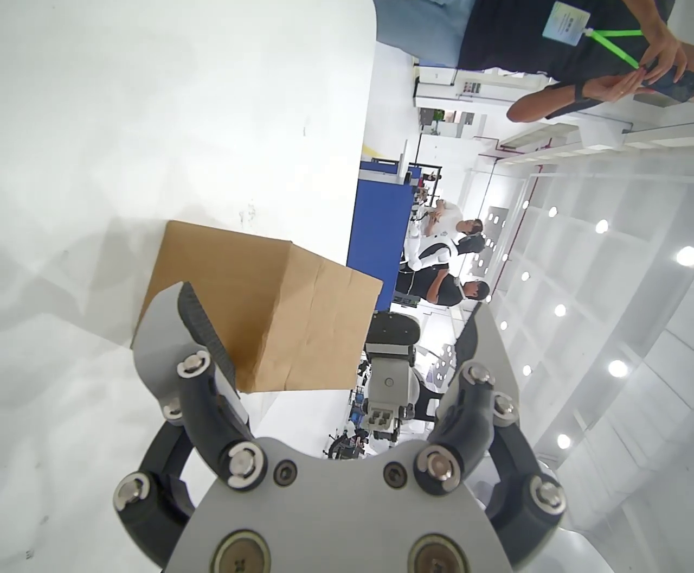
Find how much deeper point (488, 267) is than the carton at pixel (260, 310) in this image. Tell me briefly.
263.4 inches behind.
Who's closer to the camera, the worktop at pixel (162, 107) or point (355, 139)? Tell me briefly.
The nearer one is the worktop at pixel (162, 107).
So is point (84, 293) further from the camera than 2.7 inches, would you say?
yes
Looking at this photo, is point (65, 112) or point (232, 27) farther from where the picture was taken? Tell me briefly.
Point (232, 27), I'd say.
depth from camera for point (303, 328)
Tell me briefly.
Looks like 5.8 inches.
